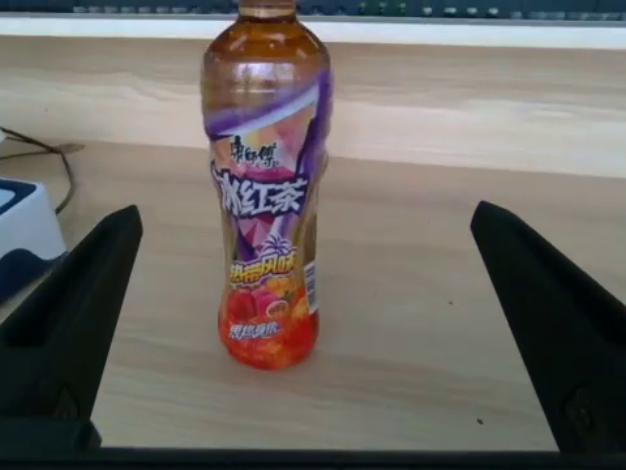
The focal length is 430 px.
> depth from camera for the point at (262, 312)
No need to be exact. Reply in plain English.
236 mm.
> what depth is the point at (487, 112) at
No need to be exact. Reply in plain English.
The point at (487, 112) sits about 548 mm away.
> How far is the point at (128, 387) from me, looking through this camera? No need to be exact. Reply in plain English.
Close to 255 mm.
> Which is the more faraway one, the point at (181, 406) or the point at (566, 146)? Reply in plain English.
The farther one is the point at (566, 146).
